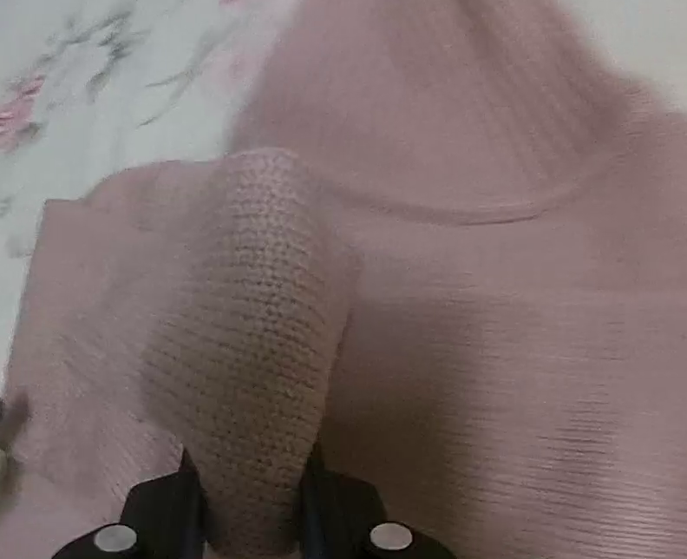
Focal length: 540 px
Depth ordering question: the point at (178, 10) in front of the point at (372, 221) relative to the camera?
Answer:
No.
depth of the point at (618, 404) relative to the point at (291, 417), how much more
Answer:
Approximately 39 mm.
How far off is the point at (261, 394) from the point at (178, 10)?
Answer:
Approximately 350 mm.
What distance separates the point at (372, 221) from the point at (107, 15)?
Answer:
Approximately 370 mm.
How far does the camera sit from the point at (57, 95)?
Answer:
Approximately 396 mm.
